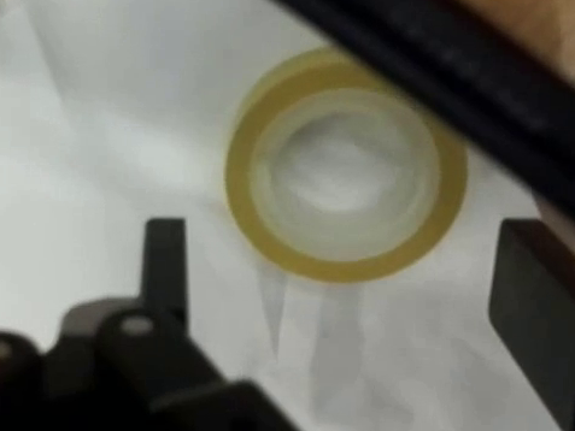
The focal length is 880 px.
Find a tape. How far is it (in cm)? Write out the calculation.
Position in the image: (342, 244)
Endpoints: (243, 108), (431, 248)
Apparent size = √((431 − 243)² + (248 − 108)²) = 234 px
Real size ≈ 4.9 cm
Depth = focal length × real size / apparent size = 880 × 4.9 / 234 = 18.4 cm
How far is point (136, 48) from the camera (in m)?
0.181
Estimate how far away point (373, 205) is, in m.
0.187
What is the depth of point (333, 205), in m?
0.188
